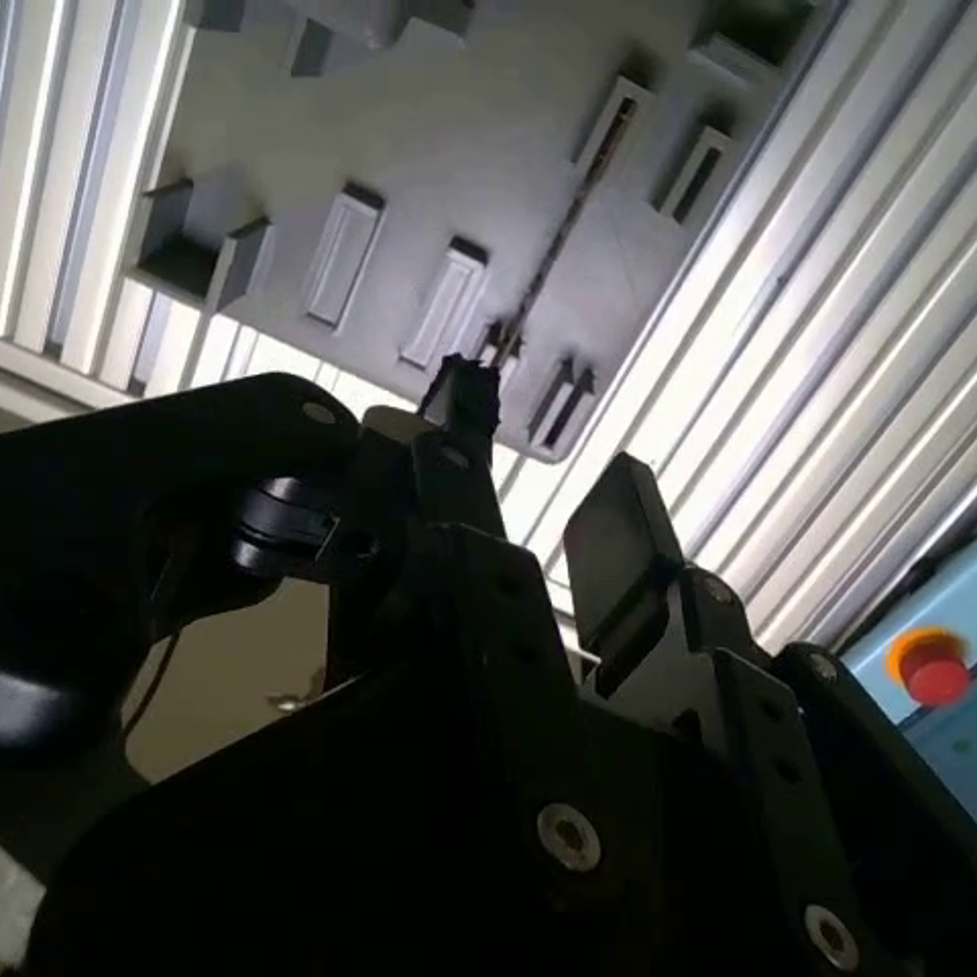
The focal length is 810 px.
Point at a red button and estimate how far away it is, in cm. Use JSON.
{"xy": [933, 670], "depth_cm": 37.1}
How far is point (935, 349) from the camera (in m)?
0.350
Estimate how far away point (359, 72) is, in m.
0.302
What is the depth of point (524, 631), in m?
0.082
